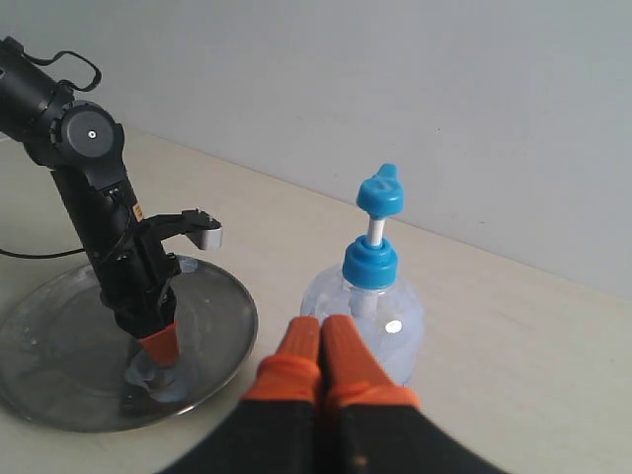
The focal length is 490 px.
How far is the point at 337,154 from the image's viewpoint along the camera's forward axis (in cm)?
81.7

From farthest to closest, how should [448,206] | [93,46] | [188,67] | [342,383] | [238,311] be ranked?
[93,46] > [188,67] > [448,206] > [238,311] > [342,383]

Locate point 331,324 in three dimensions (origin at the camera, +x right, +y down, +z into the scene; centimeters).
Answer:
(0.4, 2.4, 11.1)

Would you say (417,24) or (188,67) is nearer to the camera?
(417,24)

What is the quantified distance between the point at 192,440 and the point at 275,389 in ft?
1.315

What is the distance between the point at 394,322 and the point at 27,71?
0.305 meters

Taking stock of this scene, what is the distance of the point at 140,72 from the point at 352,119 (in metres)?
0.481

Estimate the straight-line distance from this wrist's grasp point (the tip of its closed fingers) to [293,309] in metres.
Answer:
0.483

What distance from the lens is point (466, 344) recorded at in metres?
0.567

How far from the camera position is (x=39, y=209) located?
0.736 metres

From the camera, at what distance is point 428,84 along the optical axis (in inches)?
26.98

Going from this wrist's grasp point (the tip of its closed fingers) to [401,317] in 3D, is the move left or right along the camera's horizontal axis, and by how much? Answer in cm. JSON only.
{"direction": "right", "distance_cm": 5.6}

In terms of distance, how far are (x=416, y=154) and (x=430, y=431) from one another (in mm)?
695

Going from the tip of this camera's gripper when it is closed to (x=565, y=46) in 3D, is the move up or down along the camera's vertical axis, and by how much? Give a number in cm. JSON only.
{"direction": "up", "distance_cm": 23.5}

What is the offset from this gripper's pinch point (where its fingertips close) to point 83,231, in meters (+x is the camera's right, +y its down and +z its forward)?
(-0.185, -0.023, 0.270)

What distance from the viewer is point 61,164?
36.2 cm

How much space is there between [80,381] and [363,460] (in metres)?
0.491

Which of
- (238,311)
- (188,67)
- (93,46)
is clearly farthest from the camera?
(93,46)

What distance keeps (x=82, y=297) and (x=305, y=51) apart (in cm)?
47.8

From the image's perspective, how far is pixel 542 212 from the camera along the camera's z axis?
0.676 meters

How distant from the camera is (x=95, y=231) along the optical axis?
0.387 meters

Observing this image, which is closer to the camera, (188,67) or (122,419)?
(122,419)

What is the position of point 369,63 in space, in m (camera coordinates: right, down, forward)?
(0.081, -0.227, 0.717)

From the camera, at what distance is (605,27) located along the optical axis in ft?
1.801

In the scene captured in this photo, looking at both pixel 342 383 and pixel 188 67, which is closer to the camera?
pixel 342 383

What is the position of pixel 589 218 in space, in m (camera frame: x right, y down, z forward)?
(0.361, 0.001, 0.647)

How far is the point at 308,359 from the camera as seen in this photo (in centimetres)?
9.3
